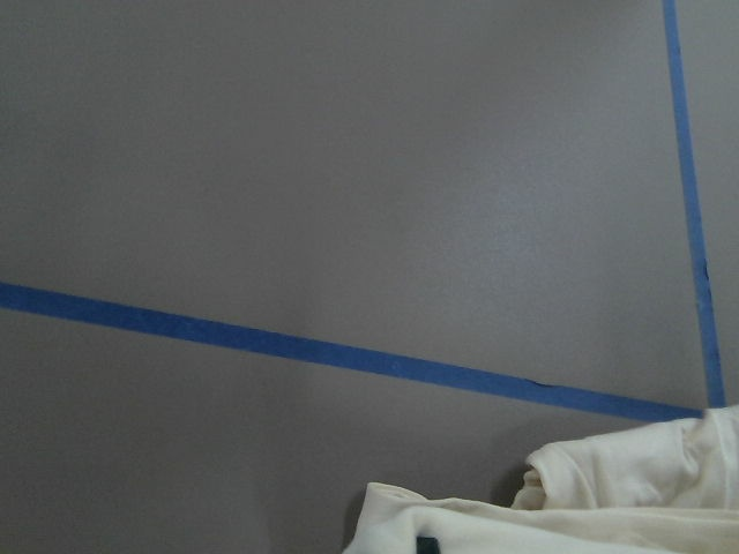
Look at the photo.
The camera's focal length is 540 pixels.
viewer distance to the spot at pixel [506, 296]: 10.4 inches.
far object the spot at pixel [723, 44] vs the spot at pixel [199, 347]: The spot at pixel [723, 44].
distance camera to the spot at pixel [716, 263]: 11.8 inches.
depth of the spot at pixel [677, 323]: 11.0 inches.
